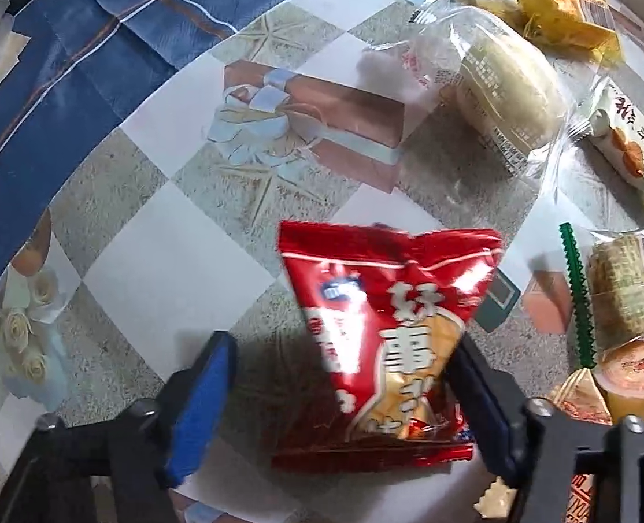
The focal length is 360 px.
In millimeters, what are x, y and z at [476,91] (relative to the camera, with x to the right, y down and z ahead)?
(64, -70, 125)

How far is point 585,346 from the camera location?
12.3 centimetres

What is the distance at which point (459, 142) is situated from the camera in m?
0.151

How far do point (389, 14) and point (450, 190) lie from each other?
0.119 meters

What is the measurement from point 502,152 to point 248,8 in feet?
0.548

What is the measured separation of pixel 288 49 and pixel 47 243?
0.160m

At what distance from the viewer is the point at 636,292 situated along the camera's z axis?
0.114 metres

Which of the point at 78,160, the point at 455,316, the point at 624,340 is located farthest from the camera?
the point at 78,160

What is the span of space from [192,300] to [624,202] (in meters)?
0.229

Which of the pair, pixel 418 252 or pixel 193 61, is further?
pixel 193 61

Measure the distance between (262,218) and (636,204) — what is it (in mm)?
210

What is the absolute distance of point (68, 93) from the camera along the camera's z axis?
0.159 metres

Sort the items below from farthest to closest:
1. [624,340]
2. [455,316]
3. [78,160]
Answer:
1. [78,160]
2. [624,340]
3. [455,316]

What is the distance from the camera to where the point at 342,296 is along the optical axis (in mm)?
93

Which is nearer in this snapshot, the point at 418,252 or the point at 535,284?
the point at 418,252

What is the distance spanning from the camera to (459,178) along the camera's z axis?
147 mm

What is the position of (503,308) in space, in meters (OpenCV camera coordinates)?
(0.075, 0.020, 0.134)

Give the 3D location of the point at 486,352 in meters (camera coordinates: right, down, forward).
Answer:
(0.066, 0.038, 0.130)

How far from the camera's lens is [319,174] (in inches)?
5.74

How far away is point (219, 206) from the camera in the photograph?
14.2cm

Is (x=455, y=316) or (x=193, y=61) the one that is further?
(x=193, y=61)

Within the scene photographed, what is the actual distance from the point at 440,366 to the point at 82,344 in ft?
0.470

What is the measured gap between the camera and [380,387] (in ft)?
0.286
